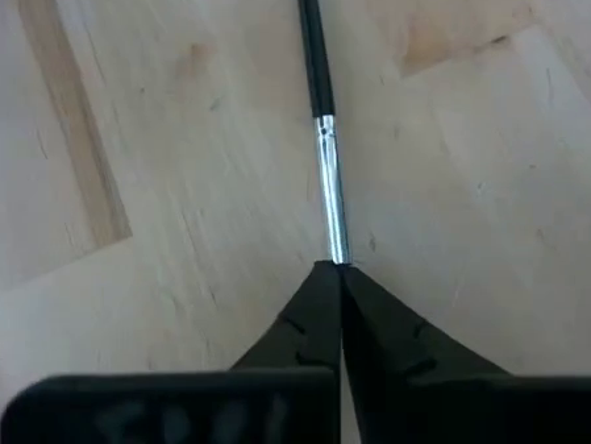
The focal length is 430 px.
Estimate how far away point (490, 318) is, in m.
0.090
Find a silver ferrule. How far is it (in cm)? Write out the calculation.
Location: (325, 128)
Edge pixels: (323, 116), (340, 264)
Span in pixels = sqrt((340 - 323)**2 + (264 - 116)**2) = 149 px
Physical span ~ 3.4 cm
Depth = focal length * physical span / span in pixels = 430 * 3.4 / 149 = 9.8 cm
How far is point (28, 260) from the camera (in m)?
0.095
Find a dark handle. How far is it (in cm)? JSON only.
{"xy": [315, 66], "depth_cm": 9.8}
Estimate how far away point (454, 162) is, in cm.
9.5
